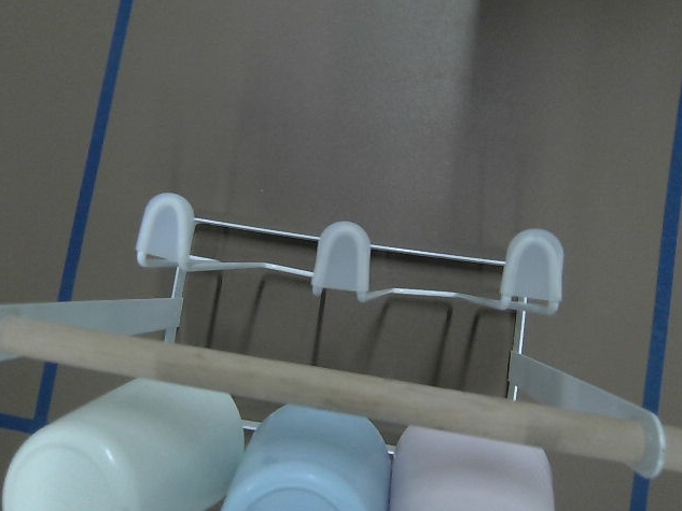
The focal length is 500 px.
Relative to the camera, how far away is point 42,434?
0.18 meters

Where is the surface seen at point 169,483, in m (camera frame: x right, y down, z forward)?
(-0.065, 0.086, 0.188)

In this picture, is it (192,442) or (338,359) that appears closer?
(192,442)

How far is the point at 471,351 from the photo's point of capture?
32.6 cm

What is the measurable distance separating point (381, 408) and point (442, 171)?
0.22m

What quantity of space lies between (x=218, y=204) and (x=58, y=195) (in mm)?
117

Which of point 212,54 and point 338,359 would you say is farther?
point 212,54

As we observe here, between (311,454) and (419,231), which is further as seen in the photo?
(419,231)

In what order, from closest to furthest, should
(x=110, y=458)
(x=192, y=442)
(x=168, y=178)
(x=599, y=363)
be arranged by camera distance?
(x=110, y=458)
(x=192, y=442)
(x=599, y=363)
(x=168, y=178)

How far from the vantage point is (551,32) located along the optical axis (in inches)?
13.42

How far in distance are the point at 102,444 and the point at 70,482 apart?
1.7 cm

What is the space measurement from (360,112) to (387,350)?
164mm

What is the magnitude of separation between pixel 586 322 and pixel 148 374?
0.901 ft

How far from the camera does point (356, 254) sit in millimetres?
178

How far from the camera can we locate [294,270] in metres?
0.33

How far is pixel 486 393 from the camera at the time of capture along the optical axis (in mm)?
324

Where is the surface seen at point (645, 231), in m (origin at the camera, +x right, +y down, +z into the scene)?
(0.200, -0.016, 0.326)

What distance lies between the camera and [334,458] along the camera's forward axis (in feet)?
0.61

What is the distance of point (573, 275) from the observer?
32.7cm

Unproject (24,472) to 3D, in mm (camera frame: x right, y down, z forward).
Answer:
(-116, 80, 183)

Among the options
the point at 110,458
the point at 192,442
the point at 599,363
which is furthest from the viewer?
the point at 599,363

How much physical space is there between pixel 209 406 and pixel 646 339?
0.900 ft

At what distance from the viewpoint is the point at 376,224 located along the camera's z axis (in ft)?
1.11
